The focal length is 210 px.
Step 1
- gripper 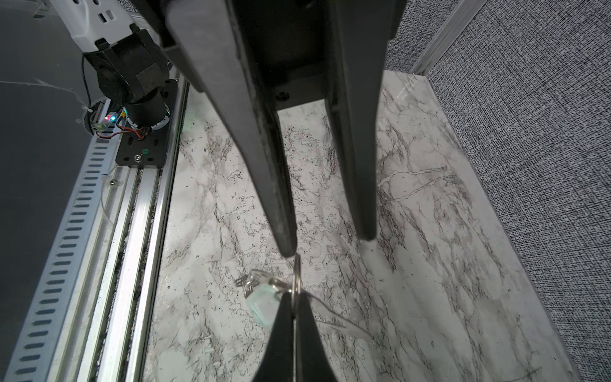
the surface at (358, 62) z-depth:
61 millimeters
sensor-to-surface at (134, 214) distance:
334 millimeters
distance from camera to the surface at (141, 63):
289 millimeters
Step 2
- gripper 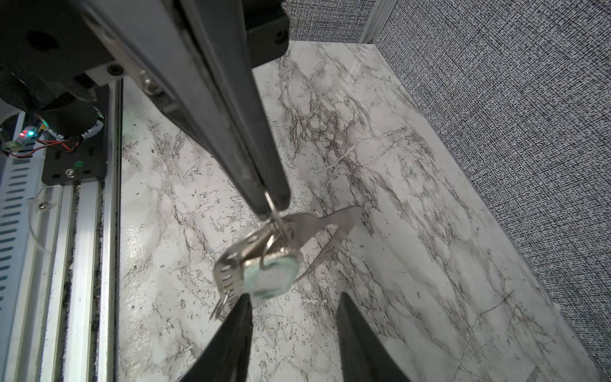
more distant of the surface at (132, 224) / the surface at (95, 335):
the surface at (132, 224)
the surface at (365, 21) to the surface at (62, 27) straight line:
862 millimeters
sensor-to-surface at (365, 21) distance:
723 millimeters
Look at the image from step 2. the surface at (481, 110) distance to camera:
507 millimeters
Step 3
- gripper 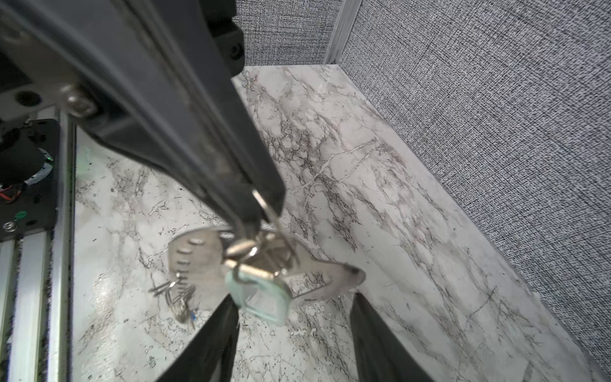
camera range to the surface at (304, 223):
385 millimeters
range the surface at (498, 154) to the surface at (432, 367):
422 millimeters
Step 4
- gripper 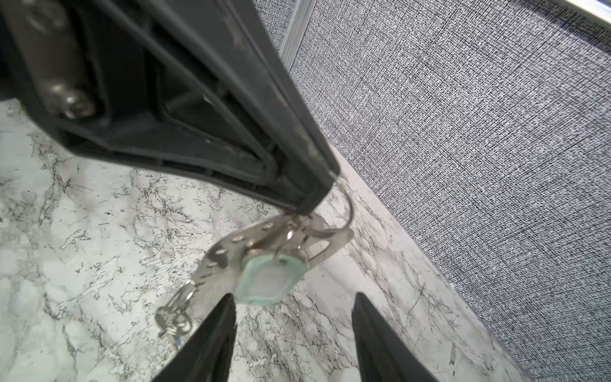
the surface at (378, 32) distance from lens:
562 millimeters
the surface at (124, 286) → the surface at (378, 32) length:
715 millimeters
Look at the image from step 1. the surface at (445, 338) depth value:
356 millimeters
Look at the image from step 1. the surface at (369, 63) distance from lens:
61 millimeters
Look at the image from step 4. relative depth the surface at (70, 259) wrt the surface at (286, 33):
-477 millimeters
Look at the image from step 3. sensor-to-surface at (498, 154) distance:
465 millimeters
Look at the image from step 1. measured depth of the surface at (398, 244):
415 millimeters
